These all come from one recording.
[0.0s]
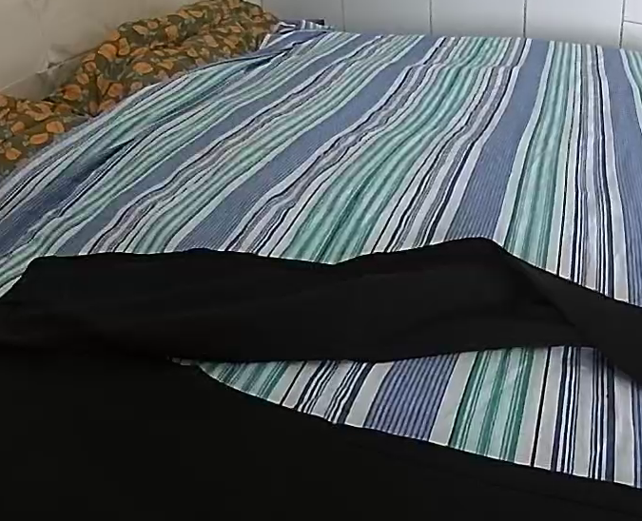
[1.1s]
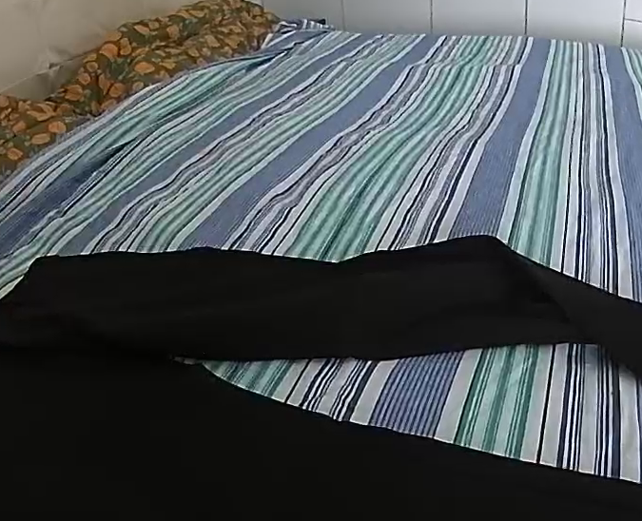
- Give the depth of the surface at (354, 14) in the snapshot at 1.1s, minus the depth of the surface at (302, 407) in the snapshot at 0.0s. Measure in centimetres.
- 193.4 cm
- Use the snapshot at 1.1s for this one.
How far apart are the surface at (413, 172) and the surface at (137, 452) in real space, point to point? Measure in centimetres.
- 52.8 cm
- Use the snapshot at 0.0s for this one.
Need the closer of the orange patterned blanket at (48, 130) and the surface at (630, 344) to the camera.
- The surface at (630, 344)
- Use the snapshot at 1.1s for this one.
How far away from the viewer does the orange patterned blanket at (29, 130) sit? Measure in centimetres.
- 95.9 cm
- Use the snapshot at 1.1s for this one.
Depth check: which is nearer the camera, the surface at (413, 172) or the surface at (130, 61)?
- The surface at (413, 172)
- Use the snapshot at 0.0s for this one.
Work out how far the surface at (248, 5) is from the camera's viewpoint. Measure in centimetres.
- 175.0 cm
